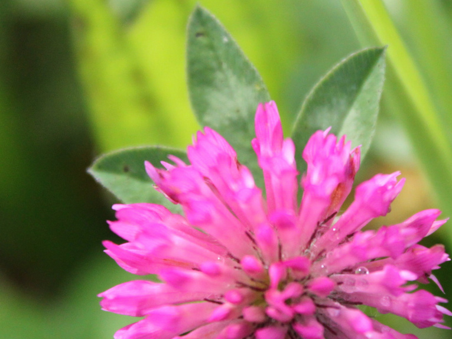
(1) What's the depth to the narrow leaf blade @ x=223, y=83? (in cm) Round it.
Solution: about 9 centimetres
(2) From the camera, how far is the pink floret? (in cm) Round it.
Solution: about 8 centimetres
